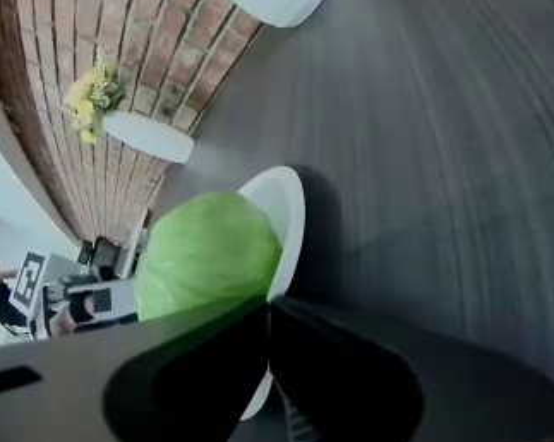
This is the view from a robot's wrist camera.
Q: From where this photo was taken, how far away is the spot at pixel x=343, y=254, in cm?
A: 11 cm, roughly.
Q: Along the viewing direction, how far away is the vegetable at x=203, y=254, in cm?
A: The depth is 11 cm.
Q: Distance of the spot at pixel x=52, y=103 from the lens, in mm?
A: About 625 mm.
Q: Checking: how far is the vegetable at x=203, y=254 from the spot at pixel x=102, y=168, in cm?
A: ~124 cm
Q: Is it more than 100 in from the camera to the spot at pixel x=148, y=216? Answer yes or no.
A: No.
